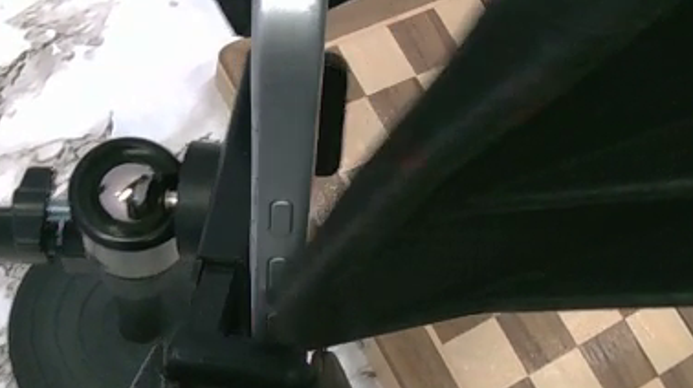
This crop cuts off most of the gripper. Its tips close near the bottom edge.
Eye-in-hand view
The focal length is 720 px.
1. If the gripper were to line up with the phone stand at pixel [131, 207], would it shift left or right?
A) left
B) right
A)
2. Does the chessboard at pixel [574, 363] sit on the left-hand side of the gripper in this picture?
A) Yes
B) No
B)
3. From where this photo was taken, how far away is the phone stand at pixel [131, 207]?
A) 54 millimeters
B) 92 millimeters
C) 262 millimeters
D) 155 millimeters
D)
